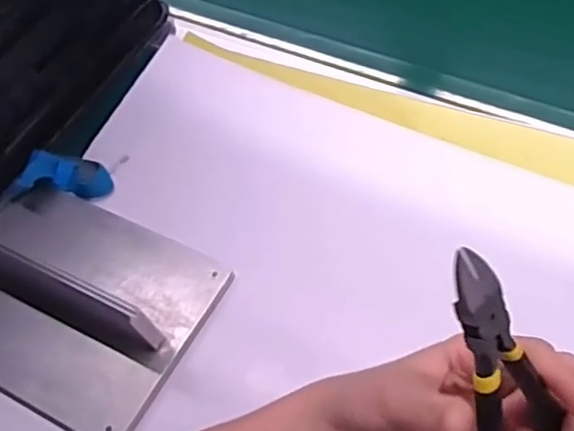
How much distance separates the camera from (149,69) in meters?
0.56

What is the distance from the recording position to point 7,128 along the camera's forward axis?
1.675 ft

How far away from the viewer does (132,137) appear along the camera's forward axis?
533mm

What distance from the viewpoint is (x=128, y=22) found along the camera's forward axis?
1.904 ft

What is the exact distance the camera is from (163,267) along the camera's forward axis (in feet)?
1.52

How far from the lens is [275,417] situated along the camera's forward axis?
0.34 m

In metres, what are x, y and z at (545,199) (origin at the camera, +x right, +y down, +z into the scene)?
(0.200, -0.012, 0.448)

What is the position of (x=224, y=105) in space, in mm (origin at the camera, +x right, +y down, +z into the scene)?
(-49, -91, 523)

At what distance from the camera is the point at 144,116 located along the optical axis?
535 millimetres

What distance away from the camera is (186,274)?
0.45 meters

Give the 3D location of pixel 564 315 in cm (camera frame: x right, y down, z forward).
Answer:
(19.6, 7.1, 40.7)

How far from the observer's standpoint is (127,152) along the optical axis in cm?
52.9
